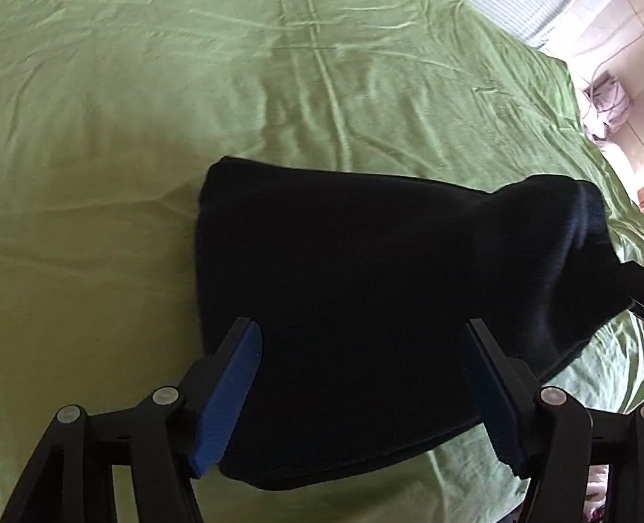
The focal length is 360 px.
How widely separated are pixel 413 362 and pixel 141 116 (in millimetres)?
224

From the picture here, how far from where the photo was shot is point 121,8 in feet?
0.772

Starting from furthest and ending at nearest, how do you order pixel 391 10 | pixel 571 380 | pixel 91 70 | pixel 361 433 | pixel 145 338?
pixel 391 10, pixel 571 380, pixel 91 70, pixel 145 338, pixel 361 433

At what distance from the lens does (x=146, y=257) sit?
0.599 ft

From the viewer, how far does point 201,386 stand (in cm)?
8.5

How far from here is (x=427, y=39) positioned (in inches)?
16.31

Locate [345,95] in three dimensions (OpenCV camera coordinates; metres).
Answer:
(0.019, -0.147, 0.298)

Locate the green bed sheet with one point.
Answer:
[102,128]

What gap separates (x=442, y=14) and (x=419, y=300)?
53.6 centimetres

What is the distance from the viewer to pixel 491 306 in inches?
6.06

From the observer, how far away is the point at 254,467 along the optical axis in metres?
0.134

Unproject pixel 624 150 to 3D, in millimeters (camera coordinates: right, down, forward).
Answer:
(1494, -524, 1273)

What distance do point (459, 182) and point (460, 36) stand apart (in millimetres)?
342

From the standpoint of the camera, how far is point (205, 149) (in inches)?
8.99

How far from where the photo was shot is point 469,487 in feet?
0.574

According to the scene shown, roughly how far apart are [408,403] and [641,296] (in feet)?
0.465

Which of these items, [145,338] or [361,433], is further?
[145,338]

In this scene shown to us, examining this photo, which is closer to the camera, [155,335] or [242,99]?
[155,335]
